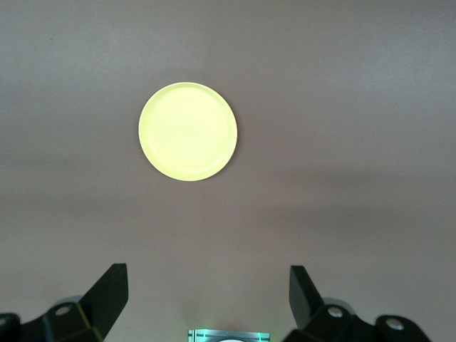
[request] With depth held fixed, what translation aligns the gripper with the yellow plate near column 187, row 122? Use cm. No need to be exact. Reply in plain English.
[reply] Aligning the claw with the yellow plate near column 187, row 122 in the gripper frame takes 7 cm to the left and 11 cm up.
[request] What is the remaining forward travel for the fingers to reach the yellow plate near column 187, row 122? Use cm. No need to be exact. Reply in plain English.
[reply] The fingertips would come level with the yellow plate near column 187, row 122 after a forward move of 38 cm.
